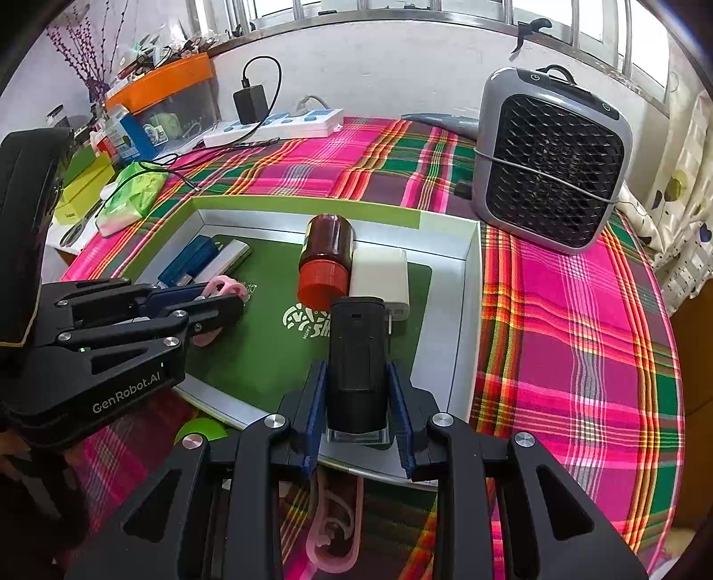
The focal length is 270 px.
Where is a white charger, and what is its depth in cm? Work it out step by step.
Location: (379, 272)
Edges: (351, 278), (408, 285)
Size in pixels = sqrt((408 - 351)^2 + (285 - 278)^2) = 57 px
Real size: about 3.2 cm
Distance from the camera = focal length * real size / size in pixels = 270 * 3.2 / 57 = 15.2 cm
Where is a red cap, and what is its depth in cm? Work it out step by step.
Location: (323, 285)
Edges: (320, 310), (326, 259)
Size in pixels = sqrt((326 - 320)^2 + (310 - 259)^2) = 51 px
Real size: about 2.9 cm
Distance from the camera = focal length * real size / size in pixels = 270 * 2.9 / 51 = 15.4 cm
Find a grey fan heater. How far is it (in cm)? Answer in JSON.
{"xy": [553, 165], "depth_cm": 13.0}
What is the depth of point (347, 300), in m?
0.128
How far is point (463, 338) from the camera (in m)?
0.139
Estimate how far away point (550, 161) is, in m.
0.129
